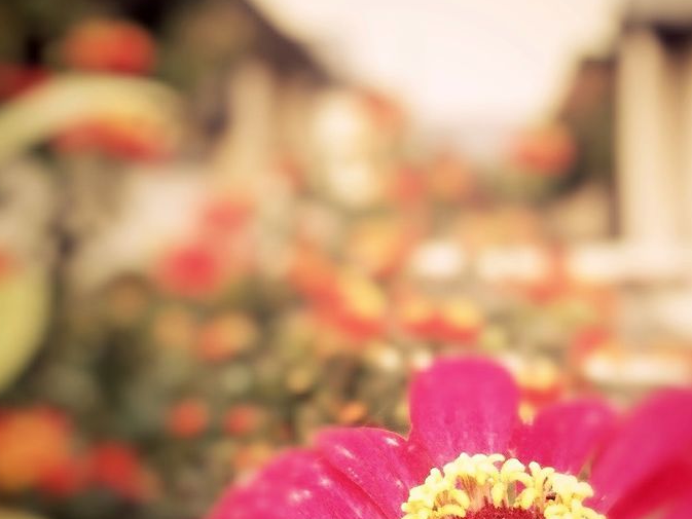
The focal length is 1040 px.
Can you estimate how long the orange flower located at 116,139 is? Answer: It measures roughly 5.0 centimetres.
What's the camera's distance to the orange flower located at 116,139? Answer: Somewhere near 44.4 centimetres.
